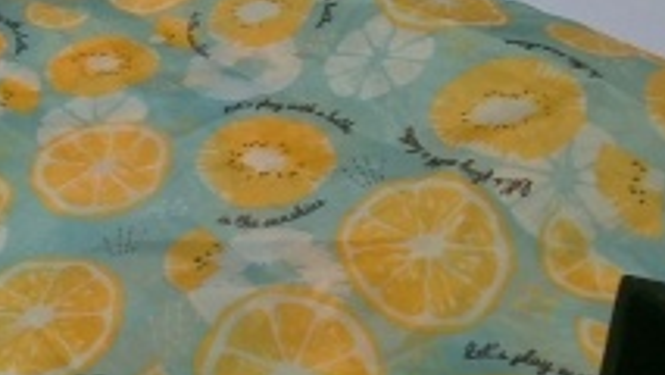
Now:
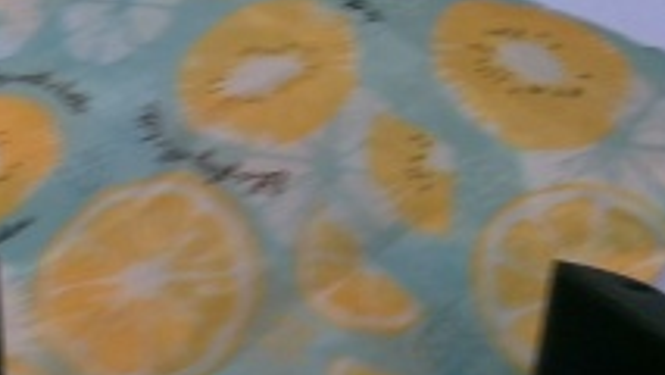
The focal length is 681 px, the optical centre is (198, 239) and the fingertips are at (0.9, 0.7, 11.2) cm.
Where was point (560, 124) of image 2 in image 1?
out of view
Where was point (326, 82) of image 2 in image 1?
[559, 118]
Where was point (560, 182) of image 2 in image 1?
out of view
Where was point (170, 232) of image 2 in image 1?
[444, 215]
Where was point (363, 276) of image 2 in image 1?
[594, 262]
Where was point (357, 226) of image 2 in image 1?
[588, 225]
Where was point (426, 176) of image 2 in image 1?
[643, 192]
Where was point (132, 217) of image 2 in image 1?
[411, 202]
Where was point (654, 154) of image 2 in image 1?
out of view
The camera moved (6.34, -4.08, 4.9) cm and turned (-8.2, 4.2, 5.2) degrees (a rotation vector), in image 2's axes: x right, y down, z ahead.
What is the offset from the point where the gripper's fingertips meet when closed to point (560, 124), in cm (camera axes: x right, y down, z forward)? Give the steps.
Same point in image 1: out of view, so can't triangulate
Depth ≈ 16.2 cm
Right of the camera = (x - centre x) · depth / focal length = (560 - 198) · 16.2 / 681 = 8.6 cm
Down from the camera = (y - centre y) · depth / focal length = (124 - 239) · 16.2 / 681 = -2.7 cm
Offset = (right, down, depth) - fingertips = (8.6, -2.7, 16.2) - (0.9, 0.7, 11.2) = (7.7, -3.4, 5.0) cm
Between the fingers? no
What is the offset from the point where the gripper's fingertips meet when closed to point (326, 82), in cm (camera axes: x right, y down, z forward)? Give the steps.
Same point in image 1: (559, 118)
Lens distortion: small
With the camera's turn undone = (559, 118) rotated by (8.2, -4.2, -5.2) degrees = (493, -10)
Disparity in x = 493 - 326 = 167 px
Pixels from centre = 493 - 198 = 295 px
Depth = (focal length · move right - pixels from centre · move ahead) / disparity = (681 · 6.34 - 295 · 4.9) / 167 = (4317.54 - 1445.5) / 167 = 2872.04 / 167 = 17.2 cm
Right of the camera = (x - centre x) · depth / focal length = (326 - 198) · 17.2 / 681 = 3.2 cm
Down from the camera = (y - centre y) · depth / focal length = (82 - 239) · 17.2 / 681 = -4.0 cm
Offset = (right, down, depth) - fingertips = (3.2, -4.0, 17.2) - (0.9, 0.7, 11.2) = (2.3, -4.7, 6.0) cm
Between the fingers? no
